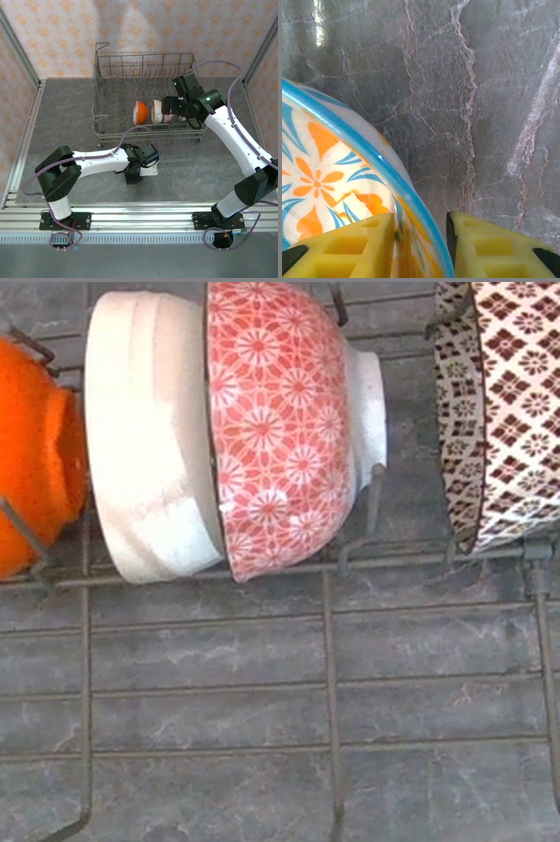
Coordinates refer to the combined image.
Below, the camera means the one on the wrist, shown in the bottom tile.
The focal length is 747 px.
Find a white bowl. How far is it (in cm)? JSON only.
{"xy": [145, 438], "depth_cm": 24.4}
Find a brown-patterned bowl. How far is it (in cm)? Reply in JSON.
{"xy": [536, 389], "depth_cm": 22.3}
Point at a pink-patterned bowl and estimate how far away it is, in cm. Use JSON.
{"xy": [284, 417], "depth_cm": 23.4}
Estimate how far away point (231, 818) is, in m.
0.342
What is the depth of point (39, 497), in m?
0.290
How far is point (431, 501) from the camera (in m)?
0.356
